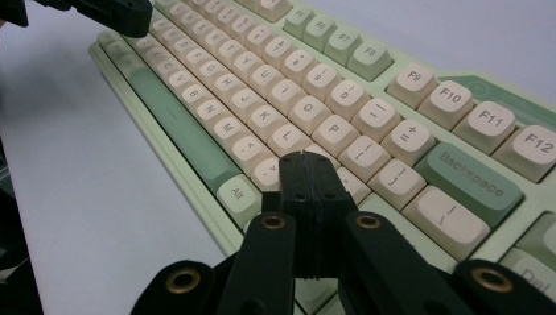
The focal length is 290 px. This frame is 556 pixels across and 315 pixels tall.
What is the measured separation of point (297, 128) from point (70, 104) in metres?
0.206

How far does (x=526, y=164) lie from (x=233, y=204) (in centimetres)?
12.3

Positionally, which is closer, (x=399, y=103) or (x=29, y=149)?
(x=399, y=103)

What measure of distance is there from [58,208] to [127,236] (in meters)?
0.060

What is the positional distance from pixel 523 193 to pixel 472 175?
22mm

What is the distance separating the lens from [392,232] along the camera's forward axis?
64 millimetres

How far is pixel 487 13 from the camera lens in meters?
0.206

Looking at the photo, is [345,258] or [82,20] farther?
[82,20]

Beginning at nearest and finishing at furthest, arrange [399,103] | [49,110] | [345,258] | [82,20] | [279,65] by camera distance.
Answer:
[345,258] < [399,103] < [279,65] < [49,110] < [82,20]

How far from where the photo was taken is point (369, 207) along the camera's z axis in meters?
0.120

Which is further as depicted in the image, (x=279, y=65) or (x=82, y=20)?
(x=82, y=20)

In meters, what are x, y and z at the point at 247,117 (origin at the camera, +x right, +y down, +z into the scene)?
(-0.017, -0.022, 0.160)

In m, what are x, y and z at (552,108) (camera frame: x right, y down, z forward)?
(0.123, -0.022, 0.128)

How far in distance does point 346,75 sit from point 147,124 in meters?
0.124

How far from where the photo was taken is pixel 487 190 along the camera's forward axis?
11.0cm

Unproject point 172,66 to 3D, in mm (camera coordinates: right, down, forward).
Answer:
(-71, -61, 193)

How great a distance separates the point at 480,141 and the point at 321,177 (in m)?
0.085

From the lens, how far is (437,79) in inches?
5.73

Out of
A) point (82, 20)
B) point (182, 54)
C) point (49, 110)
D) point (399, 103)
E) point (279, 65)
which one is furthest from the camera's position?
point (82, 20)

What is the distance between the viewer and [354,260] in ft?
0.200

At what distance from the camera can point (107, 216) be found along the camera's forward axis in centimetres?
17.5

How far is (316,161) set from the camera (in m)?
0.097

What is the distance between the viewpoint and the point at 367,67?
0.153 m
